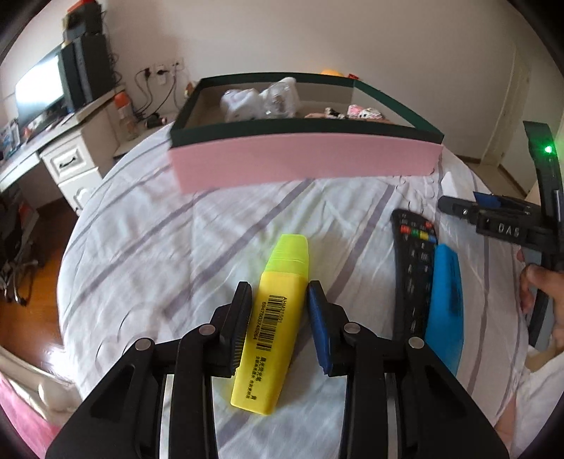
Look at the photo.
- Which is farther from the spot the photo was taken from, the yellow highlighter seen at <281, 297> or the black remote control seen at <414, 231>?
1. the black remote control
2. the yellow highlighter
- 1.
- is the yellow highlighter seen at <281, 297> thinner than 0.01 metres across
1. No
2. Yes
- 1.
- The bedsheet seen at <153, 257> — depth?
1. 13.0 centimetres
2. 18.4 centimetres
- 1.
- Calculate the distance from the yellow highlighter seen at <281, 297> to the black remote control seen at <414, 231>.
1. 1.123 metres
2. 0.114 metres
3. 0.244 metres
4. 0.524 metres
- 2.
